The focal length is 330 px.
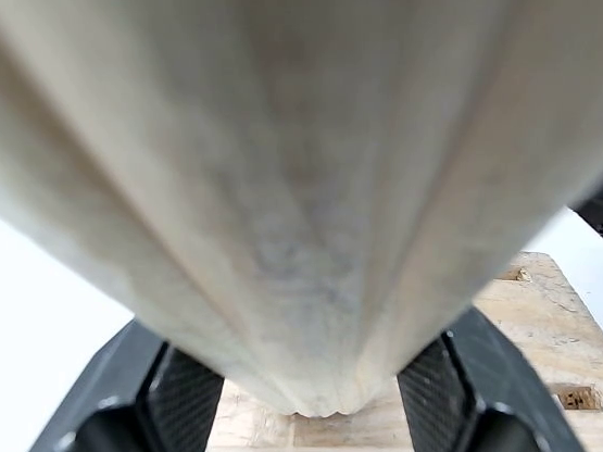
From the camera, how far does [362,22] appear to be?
0.101 feet

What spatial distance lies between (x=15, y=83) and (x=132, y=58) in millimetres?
14

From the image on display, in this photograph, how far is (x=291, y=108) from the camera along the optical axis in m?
0.04

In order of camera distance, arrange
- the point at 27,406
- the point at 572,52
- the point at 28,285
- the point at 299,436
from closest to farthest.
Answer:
the point at 572,52 < the point at 299,436 < the point at 27,406 < the point at 28,285

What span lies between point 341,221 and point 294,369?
4.2 centimetres

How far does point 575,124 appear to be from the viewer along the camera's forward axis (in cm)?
3.6

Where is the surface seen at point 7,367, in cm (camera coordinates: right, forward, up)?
(-15.1, 17.3, -7.3)

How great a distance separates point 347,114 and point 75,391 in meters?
0.06

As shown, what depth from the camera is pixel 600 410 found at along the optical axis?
14.8 centimetres

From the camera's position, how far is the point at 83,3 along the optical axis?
33 millimetres

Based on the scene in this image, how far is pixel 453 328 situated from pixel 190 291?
0.05 metres

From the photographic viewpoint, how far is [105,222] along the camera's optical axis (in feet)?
0.14

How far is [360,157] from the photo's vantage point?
0.04 metres

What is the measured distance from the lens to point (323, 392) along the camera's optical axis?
8.2 cm

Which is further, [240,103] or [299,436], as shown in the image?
[299,436]

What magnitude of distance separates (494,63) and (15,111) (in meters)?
0.05

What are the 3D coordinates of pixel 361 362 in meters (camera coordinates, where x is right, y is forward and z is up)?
(0.013, 0.067, -0.029)

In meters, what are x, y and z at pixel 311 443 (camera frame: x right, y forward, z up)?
(0.004, 0.122, -0.083)

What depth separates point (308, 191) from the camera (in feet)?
0.13

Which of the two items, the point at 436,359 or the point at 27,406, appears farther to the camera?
the point at 27,406

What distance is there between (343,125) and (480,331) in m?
0.05

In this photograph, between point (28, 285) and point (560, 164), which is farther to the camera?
point (28, 285)

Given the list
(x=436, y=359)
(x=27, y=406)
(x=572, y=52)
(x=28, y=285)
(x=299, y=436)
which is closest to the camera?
(x=572, y=52)
